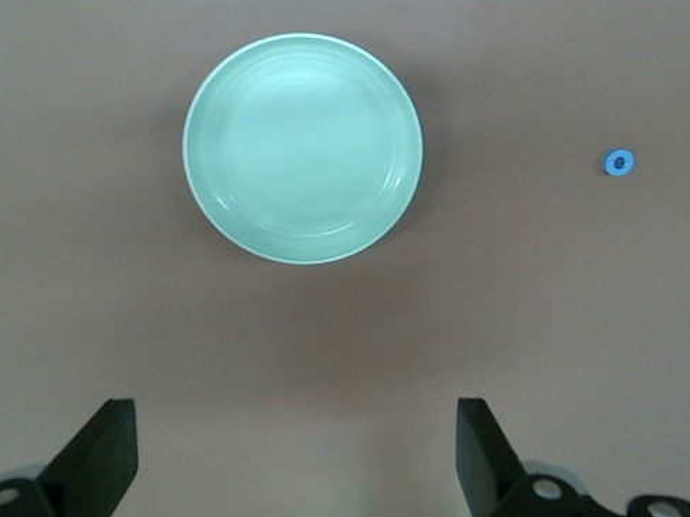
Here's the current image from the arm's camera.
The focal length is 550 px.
Check whether the width of the green plate is under 400 mm. Answer yes or no. Answer: yes
For this image, determine the depth of the green plate. Give it in mm. Tell me briefly. Answer: The camera is 475 mm from the green plate.
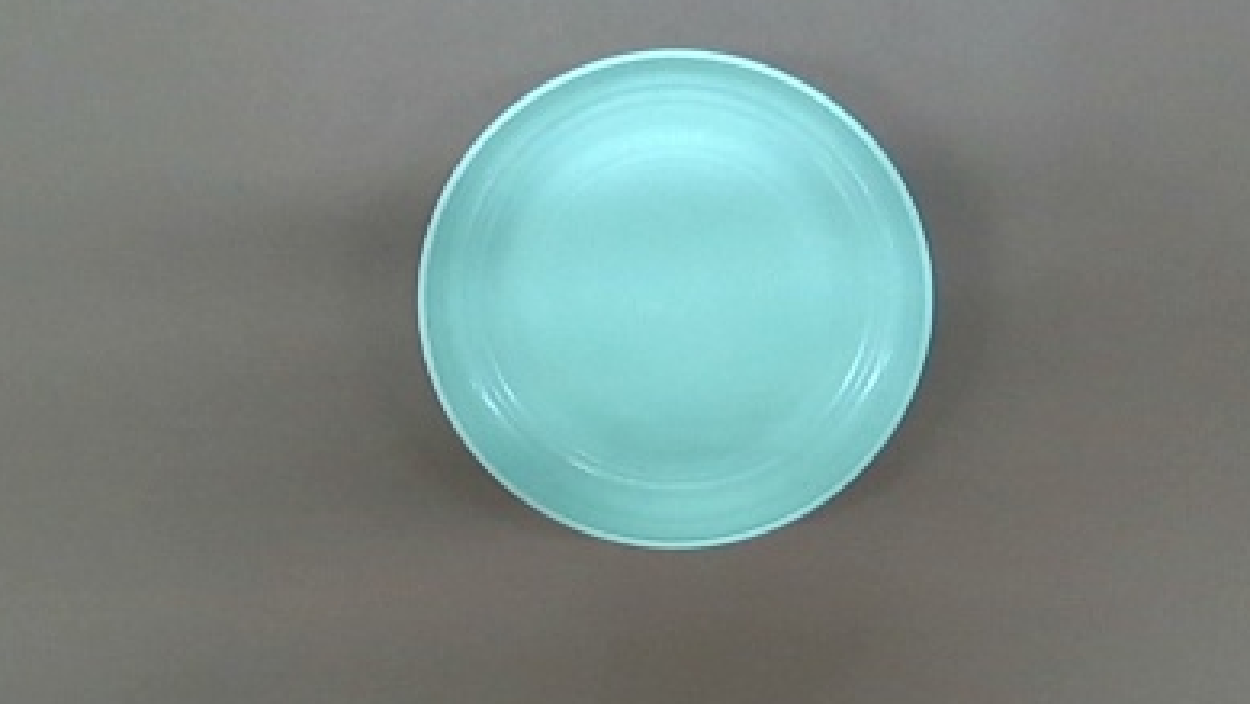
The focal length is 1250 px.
For this image, determine the depth of the green plate. Give it in mm. Tell me briefly. Answer: The camera is 503 mm from the green plate.
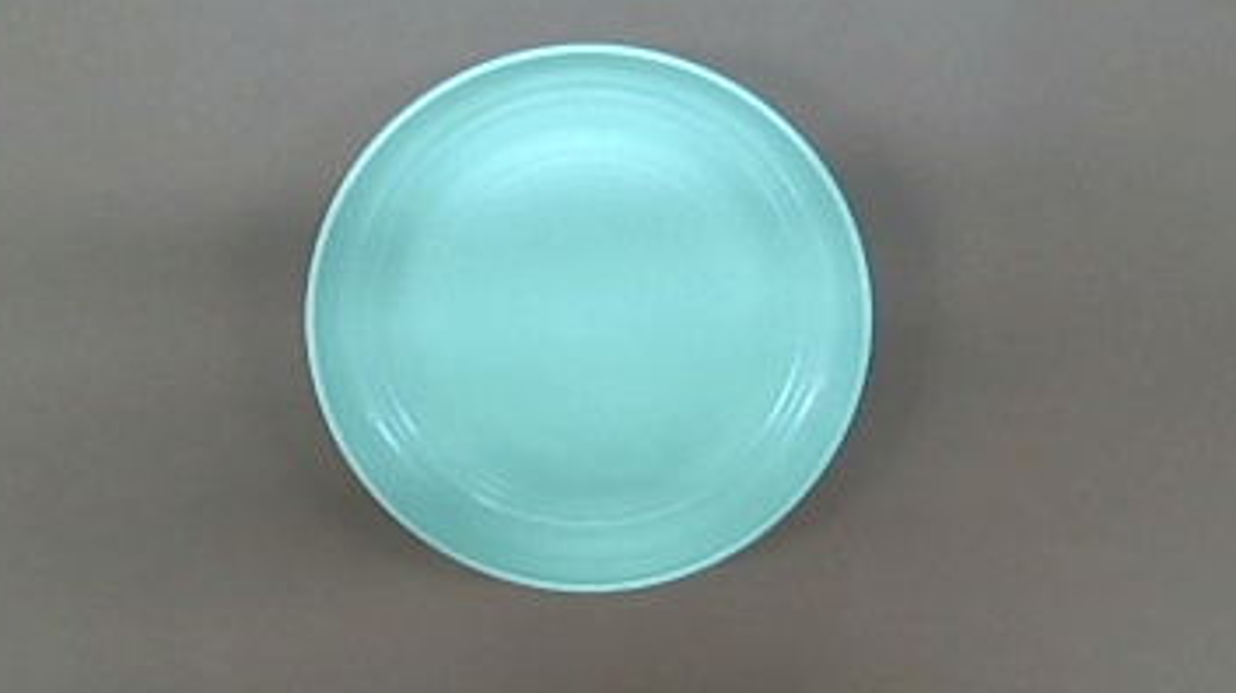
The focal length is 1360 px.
For this image, determine the depth of the green plate. Give it in mm. Tell me briefly. Answer: The camera is 501 mm from the green plate.
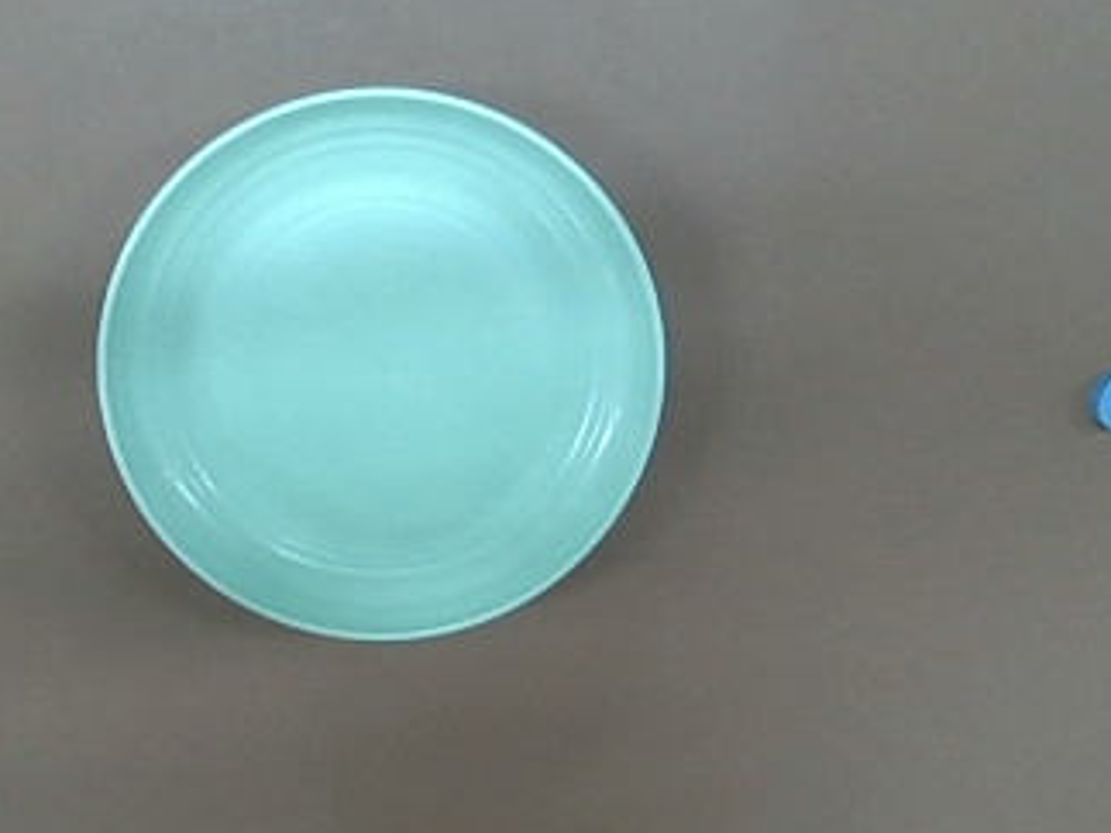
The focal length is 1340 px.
For this image, determine the depth of the green plate. Give it in mm. Tell me briefly. Answer: The camera is 487 mm from the green plate.
